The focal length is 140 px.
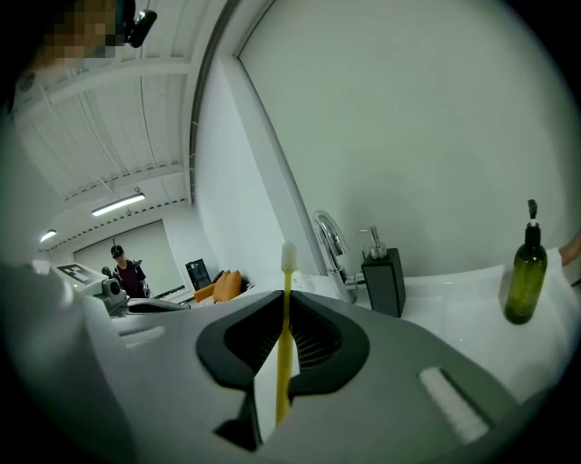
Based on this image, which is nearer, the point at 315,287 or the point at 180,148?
the point at 315,287

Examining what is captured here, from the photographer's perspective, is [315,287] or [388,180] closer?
[388,180]

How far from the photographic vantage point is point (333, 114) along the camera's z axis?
16.09 inches

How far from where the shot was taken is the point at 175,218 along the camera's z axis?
3182 mm

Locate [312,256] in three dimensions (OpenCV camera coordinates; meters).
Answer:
(0.106, 0.143, 0.654)

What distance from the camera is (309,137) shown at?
51.6cm

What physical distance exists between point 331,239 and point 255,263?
0.855 meters

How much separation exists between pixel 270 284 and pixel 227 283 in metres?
0.805

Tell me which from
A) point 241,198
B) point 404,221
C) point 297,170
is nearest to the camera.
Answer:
point 404,221

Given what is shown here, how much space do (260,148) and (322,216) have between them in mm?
564

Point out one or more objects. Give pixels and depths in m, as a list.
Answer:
- yellow toothbrush (286,344): 0.096 m

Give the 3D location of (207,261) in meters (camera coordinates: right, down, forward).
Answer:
(-2.298, 0.932, 3.381)

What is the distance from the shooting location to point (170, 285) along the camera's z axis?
2893 millimetres

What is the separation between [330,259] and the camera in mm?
322

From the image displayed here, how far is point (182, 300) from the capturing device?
9.586 ft

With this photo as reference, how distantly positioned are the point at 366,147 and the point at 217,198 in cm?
134.0

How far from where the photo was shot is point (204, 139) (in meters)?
1.185

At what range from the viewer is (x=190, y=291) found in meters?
3.033
